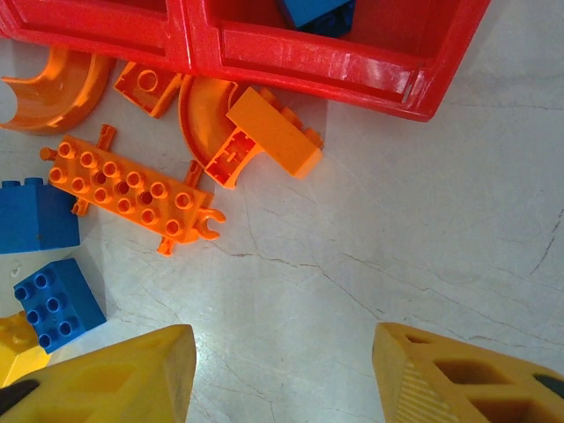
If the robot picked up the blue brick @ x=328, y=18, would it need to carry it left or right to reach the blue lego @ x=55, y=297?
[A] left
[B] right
A
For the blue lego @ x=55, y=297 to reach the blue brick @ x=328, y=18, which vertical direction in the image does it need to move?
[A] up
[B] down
A
